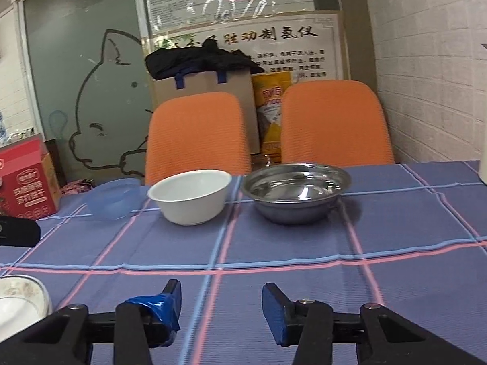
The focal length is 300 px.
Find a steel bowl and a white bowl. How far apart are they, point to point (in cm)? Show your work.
Steel bowl: pixel (296, 187), depth ≈ 41.3 cm
White bowl: pixel (202, 205), depth ≈ 37.3 cm
Difference across the image ≈ 13.1 cm
Depth difference = 41.3 - 37.3 = 4.0 cm
Total distance = √(difference across the image² + depth difference²) = √(13.1² + 4.0²) = 13.7 cm
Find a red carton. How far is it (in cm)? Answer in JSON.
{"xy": [12, 180], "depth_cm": 47.5}
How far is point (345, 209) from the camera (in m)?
0.376
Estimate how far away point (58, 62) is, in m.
1.389
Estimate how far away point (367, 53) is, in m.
1.135
